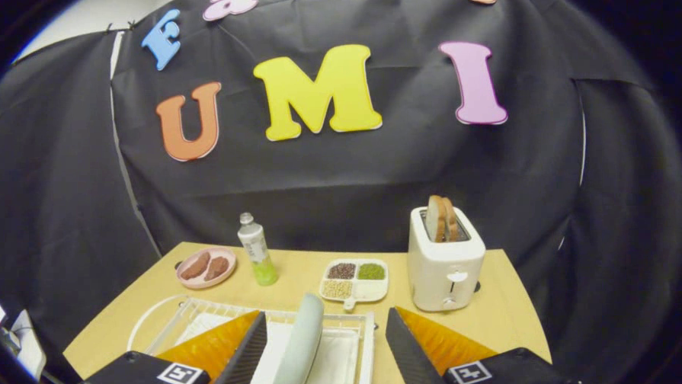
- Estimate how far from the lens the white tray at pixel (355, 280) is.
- 0.566 m, roughly.
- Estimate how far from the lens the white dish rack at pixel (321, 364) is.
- 0.313 m, roughly.
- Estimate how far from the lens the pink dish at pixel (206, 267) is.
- 0.634 m, roughly.
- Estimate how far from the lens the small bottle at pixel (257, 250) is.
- 0.548 m, roughly.
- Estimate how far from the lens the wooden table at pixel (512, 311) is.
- 0.378 m, roughly.
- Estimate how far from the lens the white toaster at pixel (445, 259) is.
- 0.388 m, roughly.
